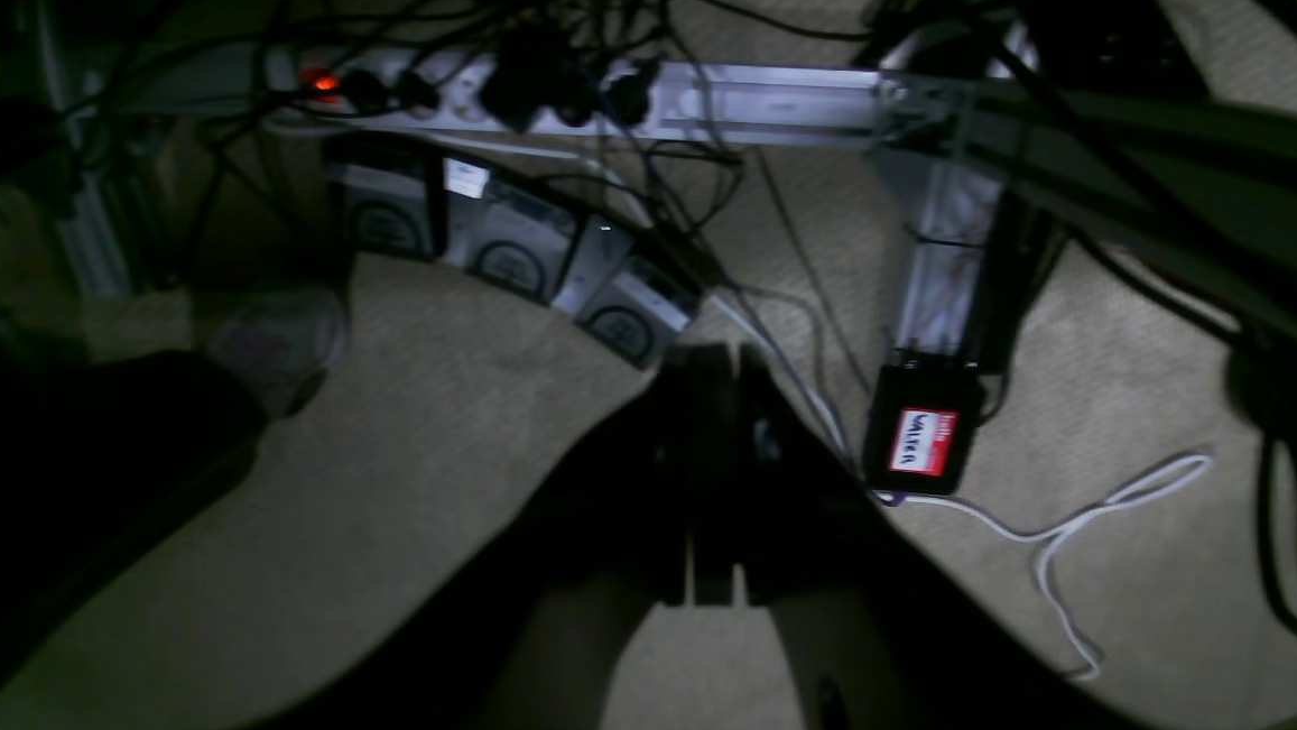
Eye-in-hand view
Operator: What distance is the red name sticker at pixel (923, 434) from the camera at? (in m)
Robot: 0.598m
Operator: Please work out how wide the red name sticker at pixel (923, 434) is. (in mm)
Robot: 56mm
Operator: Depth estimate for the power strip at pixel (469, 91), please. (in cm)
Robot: 45.8cm
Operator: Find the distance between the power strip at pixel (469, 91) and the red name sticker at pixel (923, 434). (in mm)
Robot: 496mm
